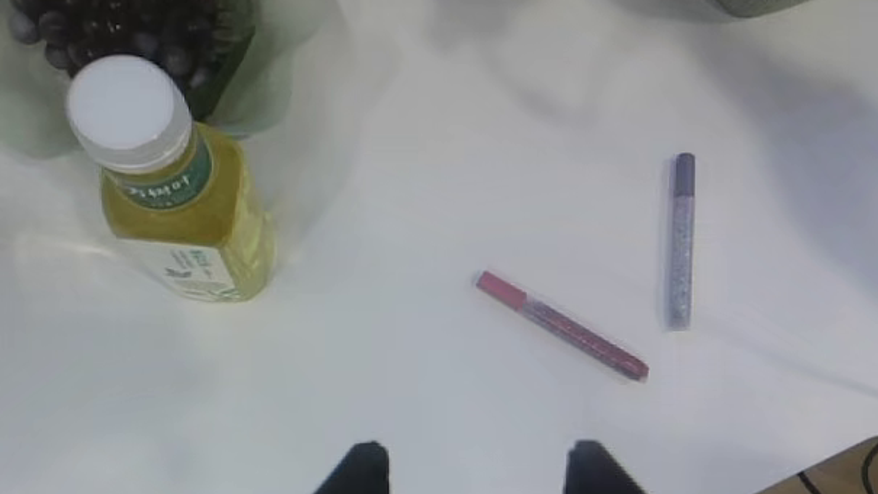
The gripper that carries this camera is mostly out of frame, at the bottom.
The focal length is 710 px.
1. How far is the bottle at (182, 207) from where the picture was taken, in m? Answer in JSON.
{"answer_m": 0.316}
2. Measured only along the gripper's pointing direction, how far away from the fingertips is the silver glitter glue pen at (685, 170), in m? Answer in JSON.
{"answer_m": 0.415}
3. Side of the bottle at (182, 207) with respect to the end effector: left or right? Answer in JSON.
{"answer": "left"}
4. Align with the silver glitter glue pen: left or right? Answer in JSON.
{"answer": "right"}
